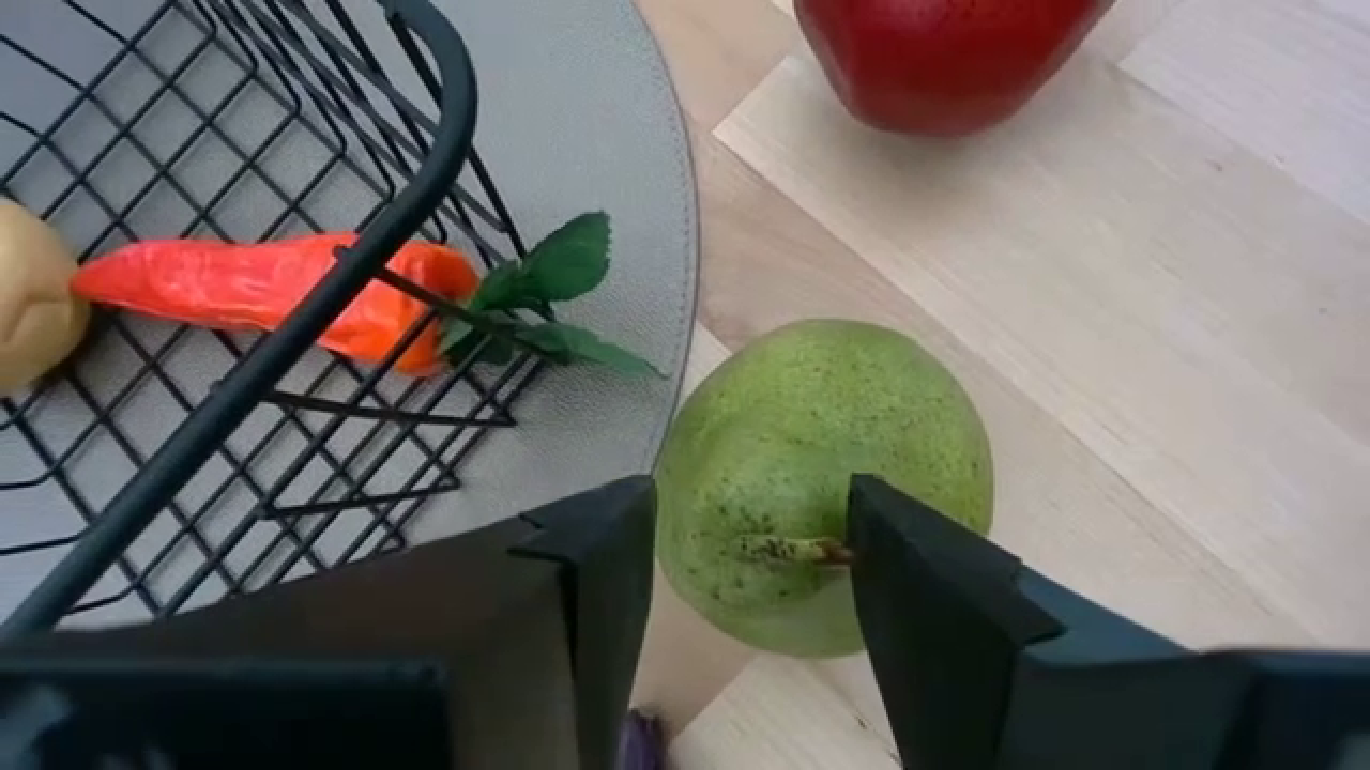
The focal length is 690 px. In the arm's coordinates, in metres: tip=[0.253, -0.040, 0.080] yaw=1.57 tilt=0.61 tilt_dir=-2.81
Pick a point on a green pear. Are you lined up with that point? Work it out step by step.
Green pear: at (825, 482)
Where the gripper would land if it went straight down: (758, 497)
Gap right in the picture ~ 0.011 m
Gap up in the picture ~ 0.003 m
Picture right, in the arm's axes = (cos(yaw), sin(yaw)) = (cos(1.57), sin(1.57)) = (0.001, 1.000)
Picture up, in the arm's axes = (-sin(yaw), cos(yaw)) = (-1.000, 0.001)
Move = gap right * picture right + gap up * picture up = 0.011 * (0.001, 1.000) + 0.003 * (-1.000, 0.001) = (-0.003, 0.011) m
Target = tip + move = (0.253, -0.040) + (-0.003, 0.011) = (0.250, -0.029) m
Length of the move = sqrt((-0.003)**2 + 0.011**2) = 0.011 m
Lined up (within 0.02 m)? 0.011 < 0.02, so yes
